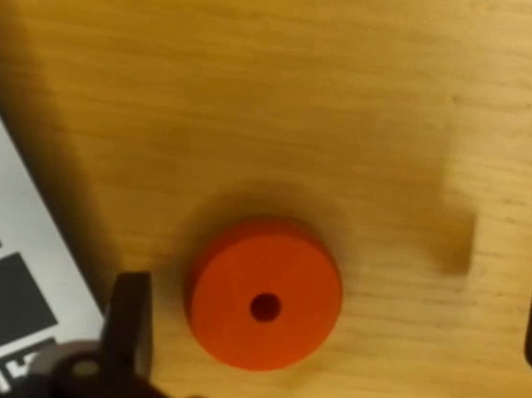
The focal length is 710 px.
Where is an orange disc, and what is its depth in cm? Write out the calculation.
Location: (265, 289)
Opposite edges: (186, 294), (342, 294)
Span in pixels = 342 - 186 = 156 px
Physical span ≈ 3.7 cm
Depth = focal length × physical span / span in pixels = 710 × 3.7 / 156 = 16.8 cm
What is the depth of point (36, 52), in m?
0.15
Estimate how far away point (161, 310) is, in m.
0.17
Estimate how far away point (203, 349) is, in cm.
16.6
